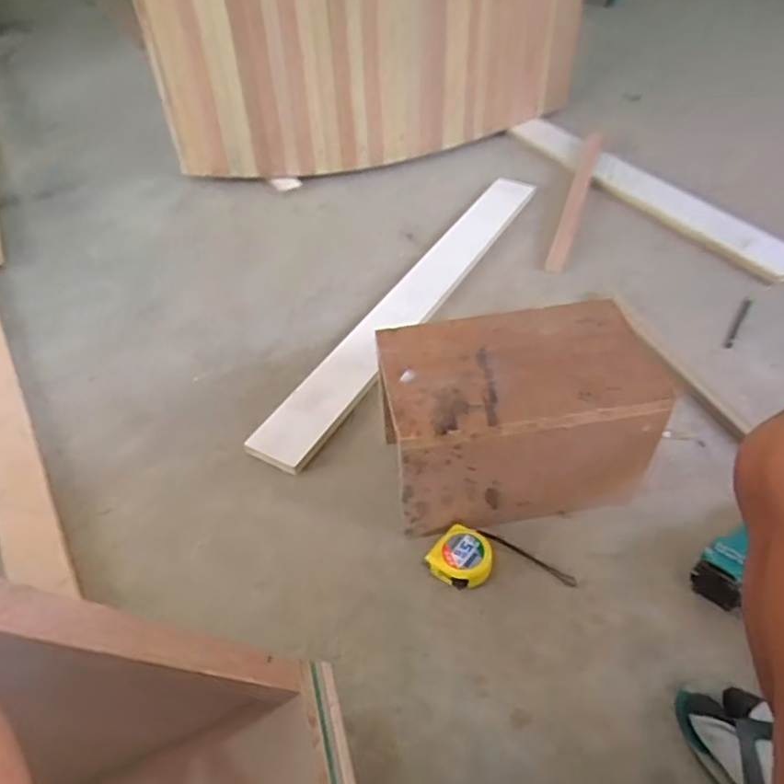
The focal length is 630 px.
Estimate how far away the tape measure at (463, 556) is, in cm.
73.2
